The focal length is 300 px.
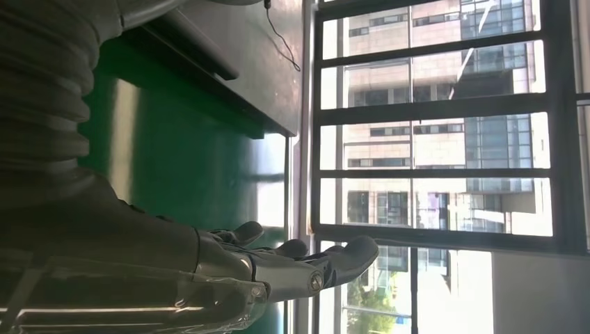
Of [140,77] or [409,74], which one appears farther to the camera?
[409,74]

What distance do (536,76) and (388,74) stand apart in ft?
3.241

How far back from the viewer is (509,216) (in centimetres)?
193.6

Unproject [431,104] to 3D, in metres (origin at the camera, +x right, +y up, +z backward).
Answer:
(1.049, 0.513, -2.283)

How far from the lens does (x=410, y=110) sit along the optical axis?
2.345m

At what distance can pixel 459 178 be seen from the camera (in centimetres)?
212.2

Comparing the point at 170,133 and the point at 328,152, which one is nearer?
the point at 170,133

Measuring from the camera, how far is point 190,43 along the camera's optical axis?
1.107ft

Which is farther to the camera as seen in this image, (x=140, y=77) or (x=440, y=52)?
(x=440, y=52)

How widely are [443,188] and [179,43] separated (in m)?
2.205

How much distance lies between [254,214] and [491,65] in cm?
232.3

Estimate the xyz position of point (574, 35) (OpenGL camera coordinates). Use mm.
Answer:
(1774, 856, -1884)

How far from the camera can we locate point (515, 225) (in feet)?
6.278

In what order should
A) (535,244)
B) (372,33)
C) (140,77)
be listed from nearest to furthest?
(140,77) → (535,244) → (372,33)

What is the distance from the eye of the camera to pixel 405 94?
2.388 m

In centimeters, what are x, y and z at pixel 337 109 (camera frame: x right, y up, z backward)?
(38.5, 54.0, -263.2)

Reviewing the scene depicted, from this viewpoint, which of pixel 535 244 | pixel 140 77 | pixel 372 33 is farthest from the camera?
pixel 372 33

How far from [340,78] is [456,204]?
1.418 m

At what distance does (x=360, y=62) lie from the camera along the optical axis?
102.12 inches

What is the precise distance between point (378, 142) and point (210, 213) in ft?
7.068

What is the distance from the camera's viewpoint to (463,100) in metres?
2.185

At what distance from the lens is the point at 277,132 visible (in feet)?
2.223

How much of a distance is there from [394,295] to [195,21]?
7.711ft
